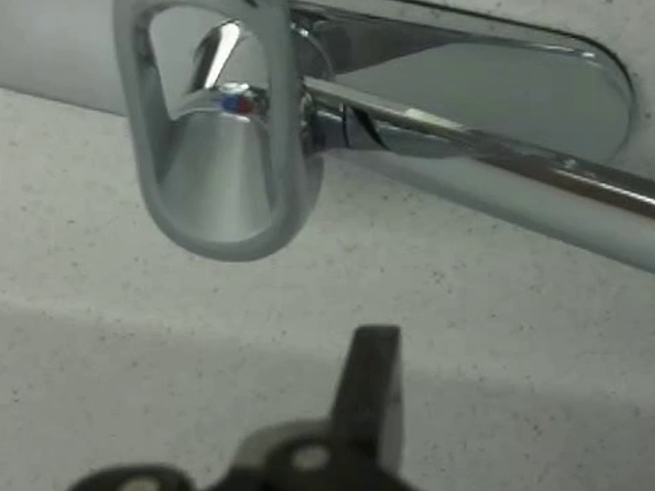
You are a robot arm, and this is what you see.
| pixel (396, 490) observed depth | 11 centimeters |
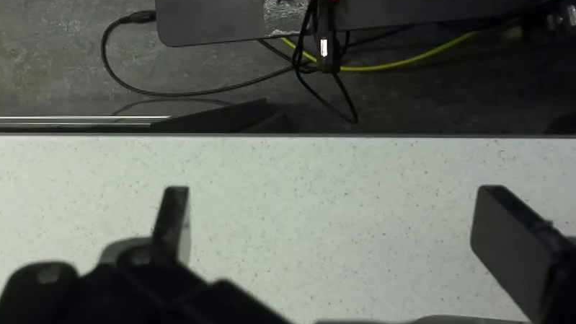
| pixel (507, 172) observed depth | 46 centimeters |
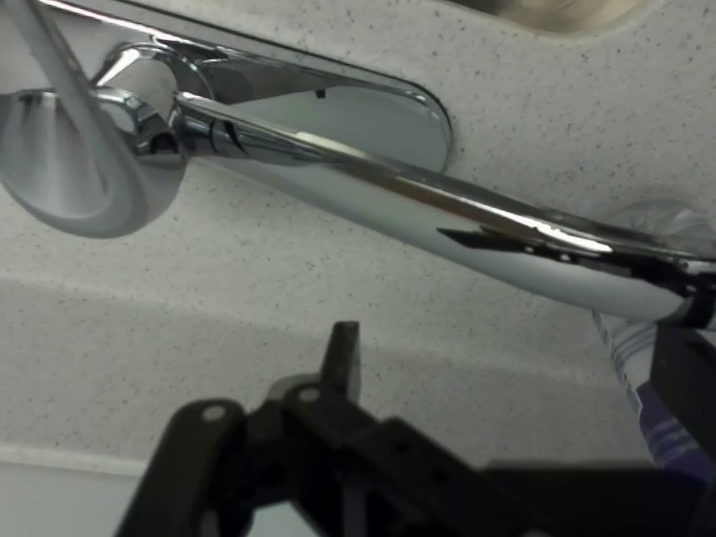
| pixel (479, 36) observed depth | 23 centimeters |
